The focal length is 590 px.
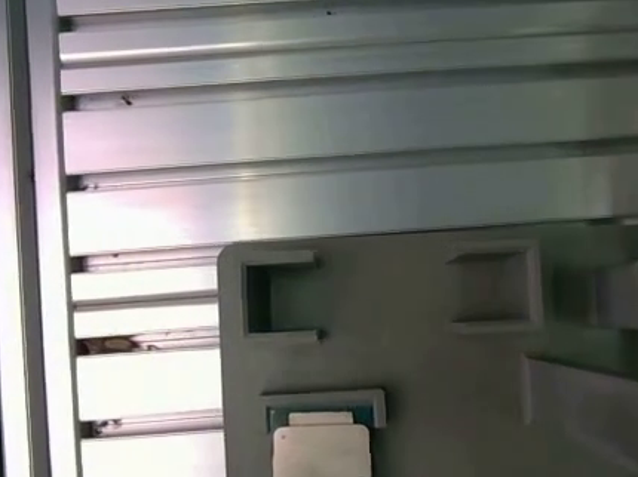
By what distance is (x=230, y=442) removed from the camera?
0.270m

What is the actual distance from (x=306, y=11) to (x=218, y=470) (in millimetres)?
229

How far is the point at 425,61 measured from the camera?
296mm

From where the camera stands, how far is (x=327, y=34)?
0.299 meters

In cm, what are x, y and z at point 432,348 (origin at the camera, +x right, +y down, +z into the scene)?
(5.4, 5.2, 27.2)

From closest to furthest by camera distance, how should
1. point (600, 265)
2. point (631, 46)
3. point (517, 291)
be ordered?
point (517, 291)
point (600, 265)
point (631, 46)

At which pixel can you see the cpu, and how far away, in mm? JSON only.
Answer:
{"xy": [321, 470], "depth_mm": 253}

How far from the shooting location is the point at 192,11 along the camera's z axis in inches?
11.93

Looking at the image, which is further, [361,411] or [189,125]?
[189,125]

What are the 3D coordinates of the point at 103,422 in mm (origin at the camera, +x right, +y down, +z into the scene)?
(-104, 89, 282)

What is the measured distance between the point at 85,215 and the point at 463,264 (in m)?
0.184

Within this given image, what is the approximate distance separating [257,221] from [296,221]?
1.9cm

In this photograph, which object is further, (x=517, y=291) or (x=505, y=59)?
(x=505, y=59)

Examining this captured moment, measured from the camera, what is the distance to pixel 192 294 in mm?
287

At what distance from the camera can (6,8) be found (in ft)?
0.995

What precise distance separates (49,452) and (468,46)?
0.285m

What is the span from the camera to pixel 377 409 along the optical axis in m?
0.257

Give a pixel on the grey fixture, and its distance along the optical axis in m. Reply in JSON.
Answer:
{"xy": [477, 394], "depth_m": 0.269}

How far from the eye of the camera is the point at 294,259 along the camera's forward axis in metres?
0.242
